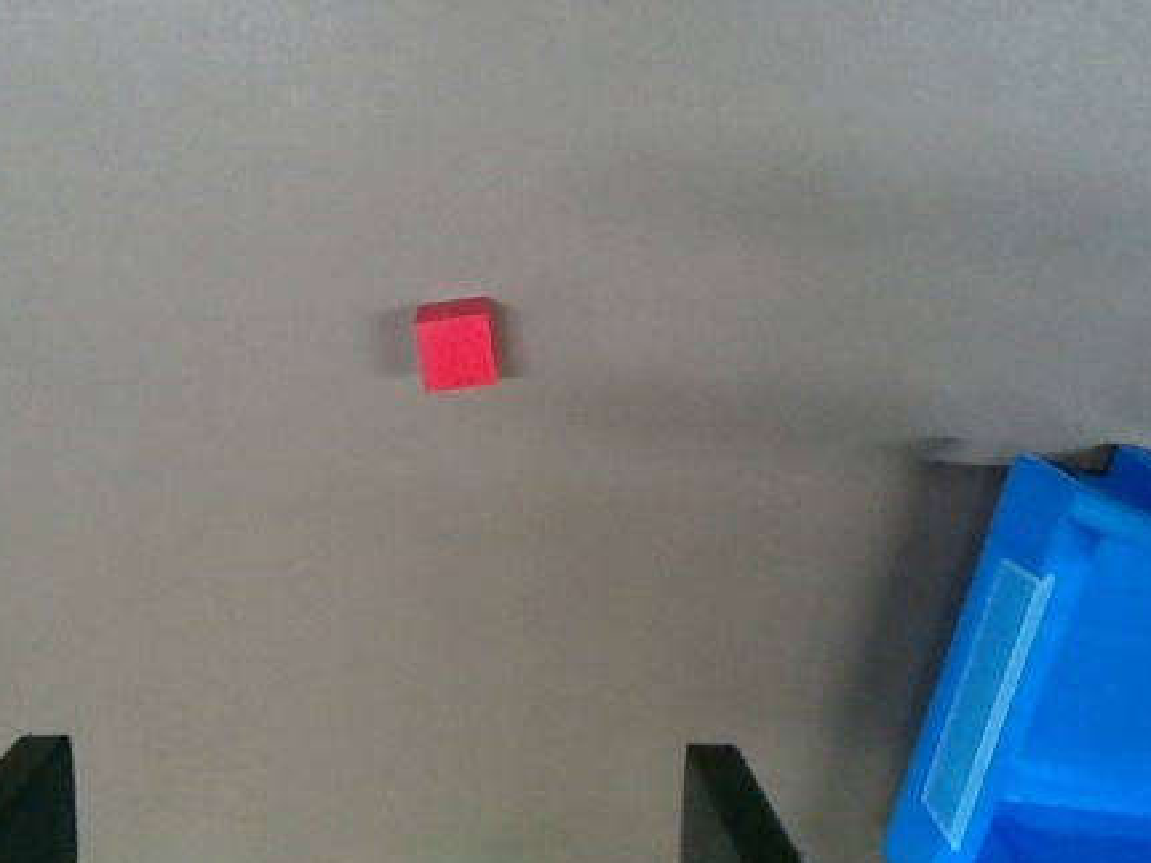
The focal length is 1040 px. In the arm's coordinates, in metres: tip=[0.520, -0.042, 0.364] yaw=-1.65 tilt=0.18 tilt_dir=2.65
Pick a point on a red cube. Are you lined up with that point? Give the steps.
Red cube: at (452, 332)
Where the gripper would land: (476, 368)
Error right in the picture ~ -0.010 m
Error up in the picture ~ 0.017 m
Picture right, in the arm's axes = (cos(yaw), sin(yaw)) = (cos(-1.65), sin(-1.65)) = (-0.079, -0.997)
Picture up, in the arm's axes = (-sin(yaw), cos(yaw)) = (0.997, -0.079)
Move = error right * picture right + error up * picture up = -0.010 * (-0.079, -0.997) + 0.017 * (0.997, -0.079) = (0.018, 0.009) m
Target = tip + move = (0.520, -0.042) + (0.018, 0.009) = (0.538, -0.033) m
Length of the move = sqrt(0.018**2 + 0.009**2) = 0.02012 m
Lined up (within 0.02 m)? 0.02012 >= 0.02, so no
